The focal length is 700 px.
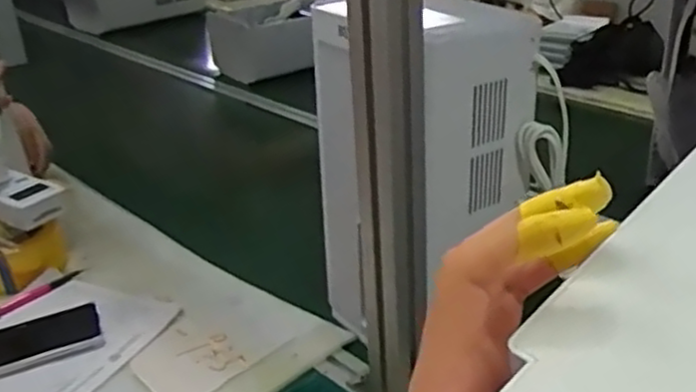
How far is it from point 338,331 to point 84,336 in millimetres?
278

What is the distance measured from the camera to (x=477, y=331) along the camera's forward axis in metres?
0.21

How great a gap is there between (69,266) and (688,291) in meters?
0.89

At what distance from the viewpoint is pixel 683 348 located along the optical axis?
0.19 metres

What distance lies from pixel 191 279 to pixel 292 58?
0.90m

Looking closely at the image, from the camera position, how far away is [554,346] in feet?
0.68

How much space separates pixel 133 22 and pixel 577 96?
1.52 meters

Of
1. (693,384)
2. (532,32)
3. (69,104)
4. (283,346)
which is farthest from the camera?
(69,104)

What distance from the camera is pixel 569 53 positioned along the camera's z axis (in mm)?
1510

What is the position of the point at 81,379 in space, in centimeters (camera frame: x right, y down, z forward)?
(-26.9, 18.6, 74.3)

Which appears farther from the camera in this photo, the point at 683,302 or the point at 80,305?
the point at 80,305

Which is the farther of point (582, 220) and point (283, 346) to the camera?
point (283, 346)

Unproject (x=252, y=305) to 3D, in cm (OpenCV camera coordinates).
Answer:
(-10.8, 12.6, 82.4)

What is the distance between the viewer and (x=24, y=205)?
2.819 ft

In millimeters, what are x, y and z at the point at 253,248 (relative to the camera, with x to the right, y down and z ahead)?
(-159, 90, 1220)

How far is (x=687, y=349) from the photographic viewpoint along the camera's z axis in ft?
0.63

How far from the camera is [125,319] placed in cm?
81.3

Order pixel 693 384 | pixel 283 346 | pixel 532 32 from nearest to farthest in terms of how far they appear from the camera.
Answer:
pixel 693 384
pixel 532 32
pixel 283 346

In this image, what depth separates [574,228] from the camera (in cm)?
20.3

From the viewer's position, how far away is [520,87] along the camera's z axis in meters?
0.62

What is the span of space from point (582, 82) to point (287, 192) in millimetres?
633

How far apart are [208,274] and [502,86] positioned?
18.77 inches

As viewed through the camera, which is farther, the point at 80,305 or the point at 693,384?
the point at 80,305
